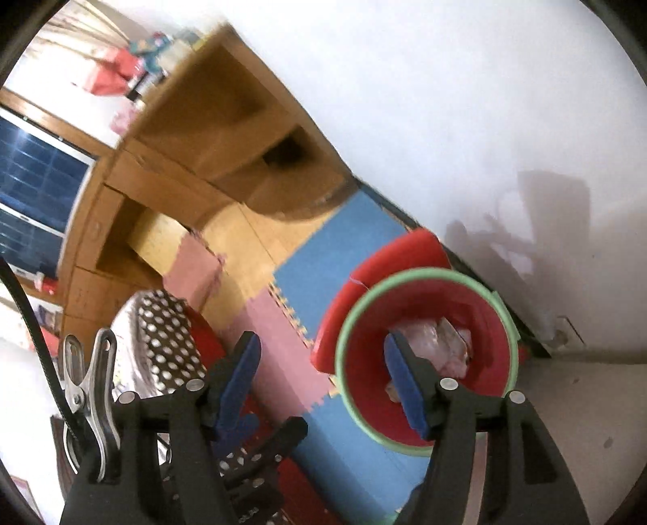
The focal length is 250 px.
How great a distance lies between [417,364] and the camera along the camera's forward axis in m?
0.09

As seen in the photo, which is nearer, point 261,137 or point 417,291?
point 417,291

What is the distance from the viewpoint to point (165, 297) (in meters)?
0.90

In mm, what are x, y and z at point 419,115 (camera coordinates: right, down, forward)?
(129, -213, 271)

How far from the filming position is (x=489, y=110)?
0.16 metres

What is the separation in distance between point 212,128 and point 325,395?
111.6cm

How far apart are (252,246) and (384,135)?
38.00 inches

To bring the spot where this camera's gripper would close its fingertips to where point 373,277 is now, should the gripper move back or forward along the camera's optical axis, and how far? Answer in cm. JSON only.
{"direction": "forward", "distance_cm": 23.3}

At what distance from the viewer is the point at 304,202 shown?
3.248 feet

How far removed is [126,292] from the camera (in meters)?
1.40

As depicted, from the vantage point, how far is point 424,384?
3.08 inches

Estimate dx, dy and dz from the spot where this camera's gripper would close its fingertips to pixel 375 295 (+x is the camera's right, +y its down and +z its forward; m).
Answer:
(0.066, -0.006, 0.196)

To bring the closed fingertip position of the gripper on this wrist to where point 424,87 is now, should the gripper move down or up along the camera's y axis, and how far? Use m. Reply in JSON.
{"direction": "up", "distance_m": 0.247}

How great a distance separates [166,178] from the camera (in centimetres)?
108.2

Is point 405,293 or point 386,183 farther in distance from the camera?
point 386,183

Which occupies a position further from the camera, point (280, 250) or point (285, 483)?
point (280, 250)

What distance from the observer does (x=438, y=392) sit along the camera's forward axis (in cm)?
7.3

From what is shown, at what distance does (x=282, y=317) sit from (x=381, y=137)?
0.81m

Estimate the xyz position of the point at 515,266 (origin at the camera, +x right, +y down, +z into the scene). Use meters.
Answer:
(0.358, -0.011, 0.364)

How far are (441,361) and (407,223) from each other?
53.9 centimetres

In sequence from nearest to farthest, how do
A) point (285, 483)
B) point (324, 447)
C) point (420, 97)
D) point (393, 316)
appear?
point (420, 97) < point (393, 316) < point (285, 483) < point (324, 447)

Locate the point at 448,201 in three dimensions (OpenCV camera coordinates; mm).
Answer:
(244, -138, 431)

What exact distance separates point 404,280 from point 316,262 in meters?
0.71

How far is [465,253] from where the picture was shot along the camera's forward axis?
1.872 feet

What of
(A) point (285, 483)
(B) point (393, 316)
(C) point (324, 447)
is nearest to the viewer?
(B) point (393, 316)

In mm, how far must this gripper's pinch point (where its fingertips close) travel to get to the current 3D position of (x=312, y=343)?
835

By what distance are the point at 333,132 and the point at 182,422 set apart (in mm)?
732
